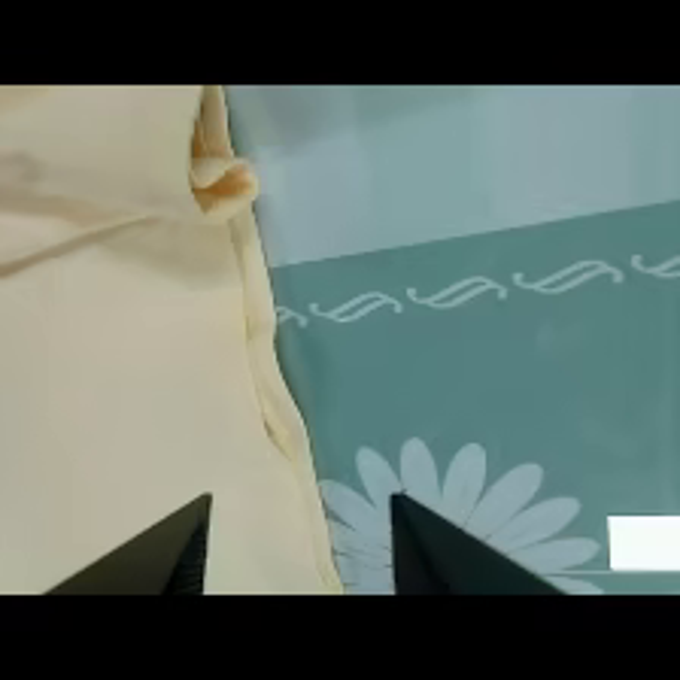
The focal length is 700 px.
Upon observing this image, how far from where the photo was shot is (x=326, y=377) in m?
0.271

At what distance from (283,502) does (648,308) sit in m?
0.157

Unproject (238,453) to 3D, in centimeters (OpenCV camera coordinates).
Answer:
(-2.4, 3.2, 29.3)

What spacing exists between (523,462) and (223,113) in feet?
0.549

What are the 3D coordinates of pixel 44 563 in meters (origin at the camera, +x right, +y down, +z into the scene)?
(-0.123, 0.091, 0.341)

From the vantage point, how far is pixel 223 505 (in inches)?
12.00

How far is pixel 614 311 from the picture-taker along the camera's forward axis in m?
0.234

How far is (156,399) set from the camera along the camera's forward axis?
0.966ft

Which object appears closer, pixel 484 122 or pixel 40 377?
pixel 484 122

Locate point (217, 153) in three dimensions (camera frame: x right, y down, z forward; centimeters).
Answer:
(-2.7, -7.8, 24.1)

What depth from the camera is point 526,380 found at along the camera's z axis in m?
0.251

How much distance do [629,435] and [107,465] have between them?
8.43 inches

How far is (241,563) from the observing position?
31.2cm

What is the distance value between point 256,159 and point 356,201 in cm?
3.8

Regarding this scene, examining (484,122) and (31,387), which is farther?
(31,387)

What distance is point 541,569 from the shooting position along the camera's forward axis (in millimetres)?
277

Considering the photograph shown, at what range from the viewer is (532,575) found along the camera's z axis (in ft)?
0.467

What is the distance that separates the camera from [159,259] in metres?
0.269

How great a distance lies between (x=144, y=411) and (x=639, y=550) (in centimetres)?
20.4

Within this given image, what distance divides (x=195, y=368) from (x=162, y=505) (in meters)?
0.070
